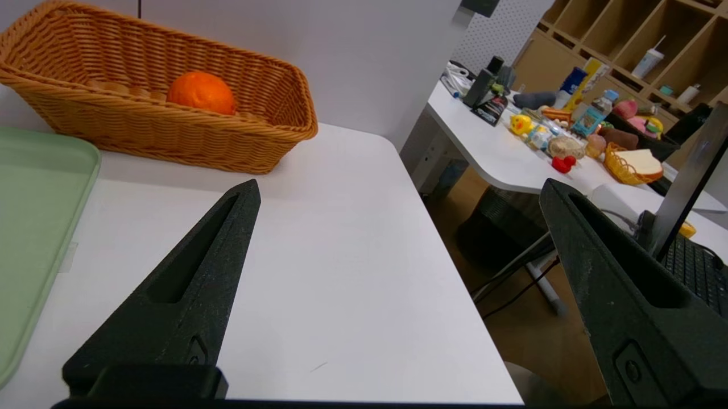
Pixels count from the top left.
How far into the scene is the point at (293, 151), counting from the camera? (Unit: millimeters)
~522 millimeters.
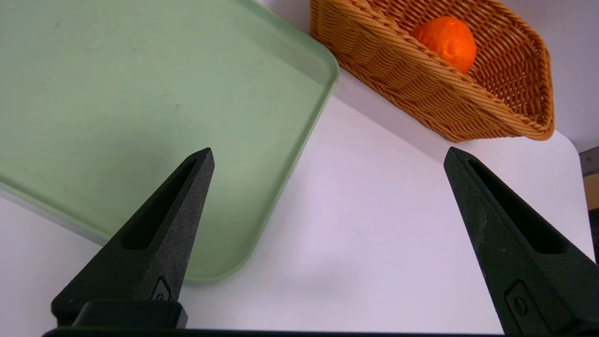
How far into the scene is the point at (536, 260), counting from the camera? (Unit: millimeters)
~70 millimeters.
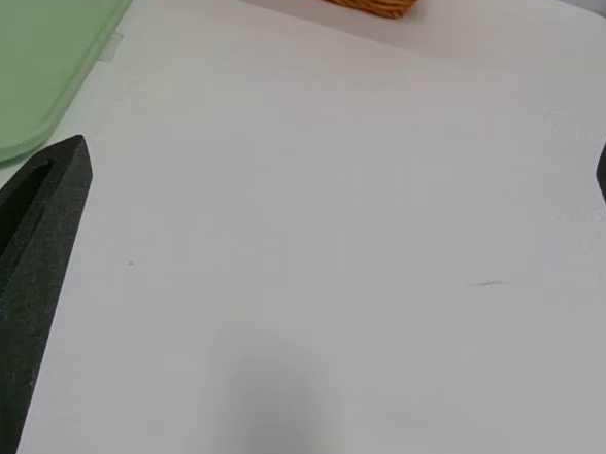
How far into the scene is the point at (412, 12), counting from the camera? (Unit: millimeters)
~493 millimeters.
